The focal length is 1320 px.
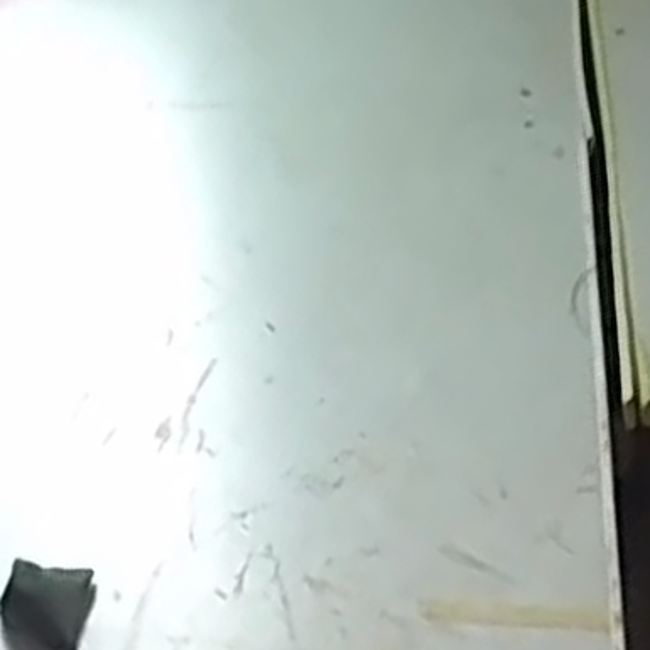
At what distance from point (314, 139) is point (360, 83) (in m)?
0.065

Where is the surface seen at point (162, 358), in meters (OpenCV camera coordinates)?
(-0.084, 0.018, 0.682)

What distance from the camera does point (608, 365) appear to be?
652mm

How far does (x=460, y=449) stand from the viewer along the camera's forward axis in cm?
61.4

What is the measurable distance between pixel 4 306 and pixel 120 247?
0.252ft

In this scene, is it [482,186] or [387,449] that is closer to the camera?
[387,449]

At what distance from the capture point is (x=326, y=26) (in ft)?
3.037

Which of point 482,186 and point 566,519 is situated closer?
point 566,519

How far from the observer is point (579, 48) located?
0.929 meters

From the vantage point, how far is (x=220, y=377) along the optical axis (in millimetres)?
669

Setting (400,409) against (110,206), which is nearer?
(400,409)

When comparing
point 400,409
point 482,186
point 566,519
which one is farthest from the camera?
point 482,186

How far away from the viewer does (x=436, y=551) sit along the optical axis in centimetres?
57.6

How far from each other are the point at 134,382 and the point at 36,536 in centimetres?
10.8

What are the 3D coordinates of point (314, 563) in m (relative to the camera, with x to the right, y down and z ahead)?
(-0.005, 0.103, 0.575)

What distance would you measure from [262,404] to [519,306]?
0.149 metres

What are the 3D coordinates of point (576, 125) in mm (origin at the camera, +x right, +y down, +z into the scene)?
(158, -125, 841)

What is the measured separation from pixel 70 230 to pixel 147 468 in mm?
215

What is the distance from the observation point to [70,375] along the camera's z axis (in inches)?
26.79

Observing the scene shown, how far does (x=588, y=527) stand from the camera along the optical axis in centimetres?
57.6

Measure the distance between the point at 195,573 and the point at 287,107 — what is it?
0.382m

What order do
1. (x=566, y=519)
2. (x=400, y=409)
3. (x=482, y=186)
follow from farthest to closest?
(x=482, y=186) > (x=400, y=409) > (x=566, y=519)

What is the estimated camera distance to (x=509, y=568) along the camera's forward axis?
0.564 metres
